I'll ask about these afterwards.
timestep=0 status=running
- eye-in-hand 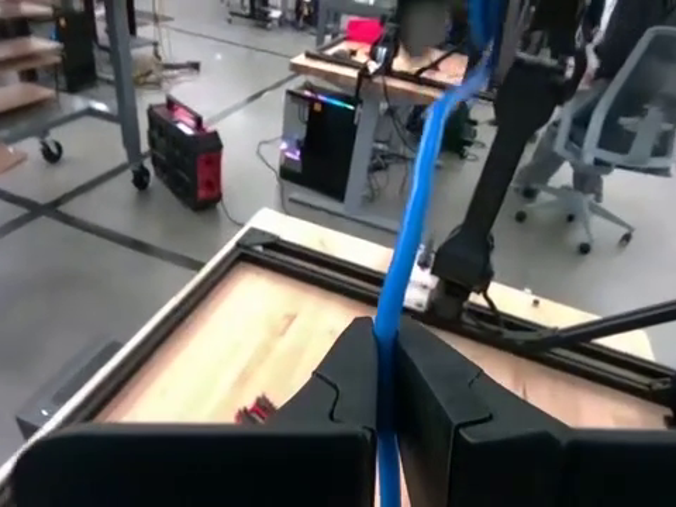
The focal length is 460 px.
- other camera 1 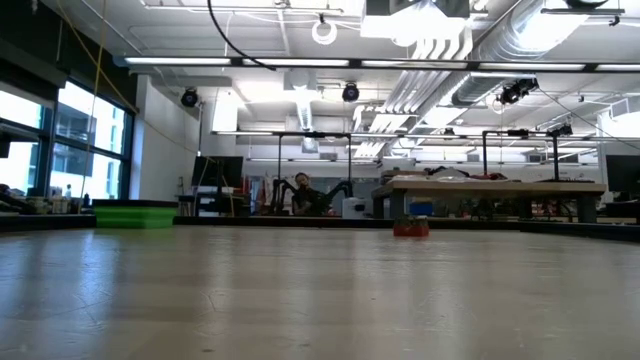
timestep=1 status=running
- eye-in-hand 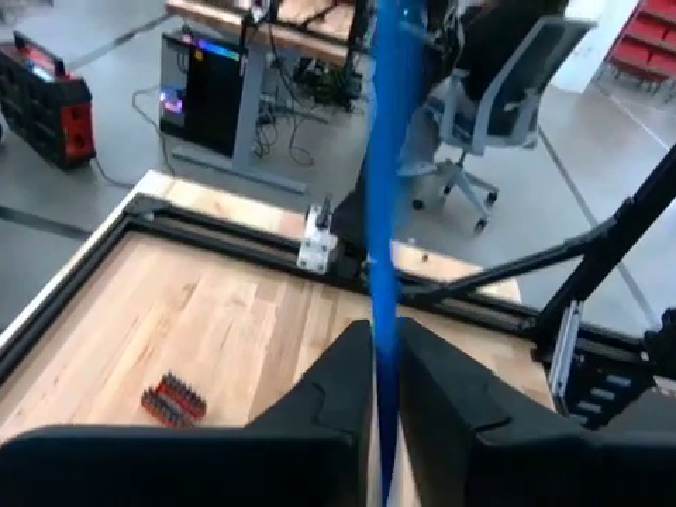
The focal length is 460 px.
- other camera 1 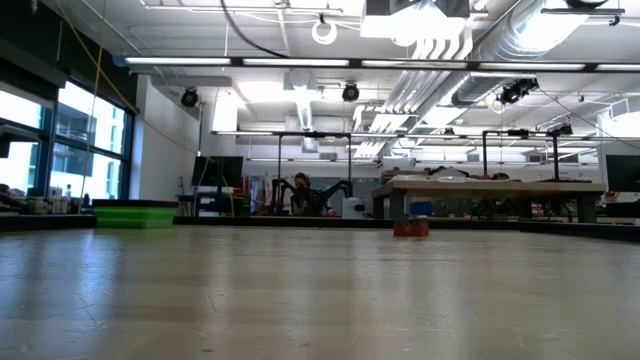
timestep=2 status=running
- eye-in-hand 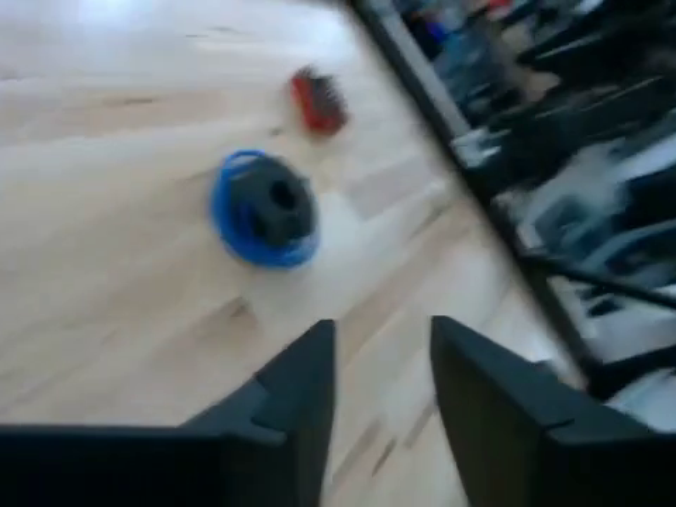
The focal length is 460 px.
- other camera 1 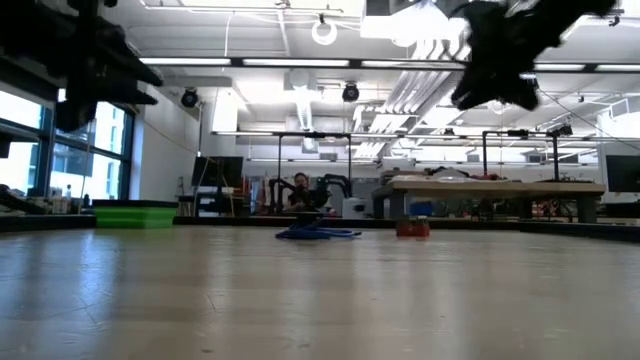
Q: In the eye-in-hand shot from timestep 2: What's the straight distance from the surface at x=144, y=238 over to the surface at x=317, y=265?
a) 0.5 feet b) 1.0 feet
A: a) 0.5 feet
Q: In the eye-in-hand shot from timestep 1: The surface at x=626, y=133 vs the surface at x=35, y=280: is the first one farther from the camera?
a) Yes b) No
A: a) Yes
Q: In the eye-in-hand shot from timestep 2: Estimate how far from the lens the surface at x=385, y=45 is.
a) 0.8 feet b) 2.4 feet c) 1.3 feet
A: b) 2.4 feet
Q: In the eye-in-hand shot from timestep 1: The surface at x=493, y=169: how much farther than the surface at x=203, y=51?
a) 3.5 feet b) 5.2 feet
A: a) 3.5 feet
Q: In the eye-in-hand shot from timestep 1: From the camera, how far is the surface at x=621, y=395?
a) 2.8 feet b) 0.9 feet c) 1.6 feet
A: a) 2.8 feet
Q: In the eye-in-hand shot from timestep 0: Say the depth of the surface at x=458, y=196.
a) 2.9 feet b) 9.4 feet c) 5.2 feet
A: b) 9.4 feet
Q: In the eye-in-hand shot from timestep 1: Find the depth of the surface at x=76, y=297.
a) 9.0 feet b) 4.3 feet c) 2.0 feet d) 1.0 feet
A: c) 2.0 feet
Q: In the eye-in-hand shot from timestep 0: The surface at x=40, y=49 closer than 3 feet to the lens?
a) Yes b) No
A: b) No
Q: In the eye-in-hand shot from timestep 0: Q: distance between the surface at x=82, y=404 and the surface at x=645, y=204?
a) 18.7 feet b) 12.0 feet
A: b) 12.0 feet
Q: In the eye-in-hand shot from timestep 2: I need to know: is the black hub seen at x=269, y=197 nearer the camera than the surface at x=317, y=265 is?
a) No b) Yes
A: b) Yes
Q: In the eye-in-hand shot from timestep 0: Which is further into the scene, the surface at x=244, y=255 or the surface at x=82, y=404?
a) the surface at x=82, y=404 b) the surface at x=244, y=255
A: b) the surface at x=244, y=255
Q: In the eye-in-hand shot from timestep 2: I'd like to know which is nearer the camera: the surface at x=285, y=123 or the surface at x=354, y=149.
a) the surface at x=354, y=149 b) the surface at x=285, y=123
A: b) the surface at x=285, y=123
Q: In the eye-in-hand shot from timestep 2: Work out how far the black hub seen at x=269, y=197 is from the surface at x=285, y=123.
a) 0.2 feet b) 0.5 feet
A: b) 0.5 feet
